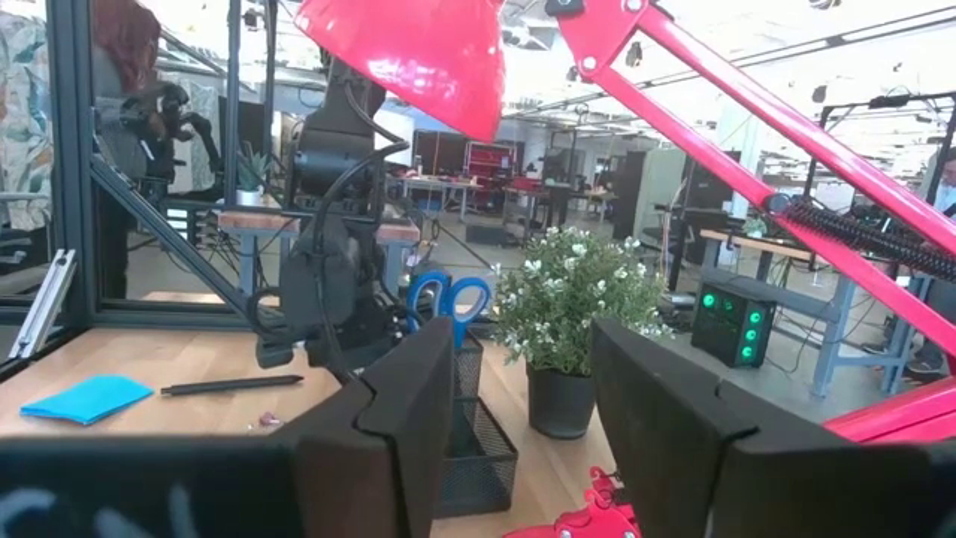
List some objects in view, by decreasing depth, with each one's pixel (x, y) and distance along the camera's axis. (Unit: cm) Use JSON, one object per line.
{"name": "black computer tower", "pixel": [735, 328], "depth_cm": 328.9}
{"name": "wooden workbench", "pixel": [781, 247], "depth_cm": 321.1}
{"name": "potted plant", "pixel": [251, 172], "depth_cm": 212.1}
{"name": "wooden workbench", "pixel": [250, 227], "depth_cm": 185.1}
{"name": "blue sticky note", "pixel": [99, 396], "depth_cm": 50.0}
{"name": "black mesh organizer", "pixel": [468, 362], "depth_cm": 47.7}
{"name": "potted plant", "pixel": [547, 307], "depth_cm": 47.2}
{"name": "wooden workbench", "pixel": [553, 478], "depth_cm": 45.5}
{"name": "black mesh organizer", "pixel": [480, 462], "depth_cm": 38.3}
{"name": "red desk lamp", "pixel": [444, 59], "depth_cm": 25.0}

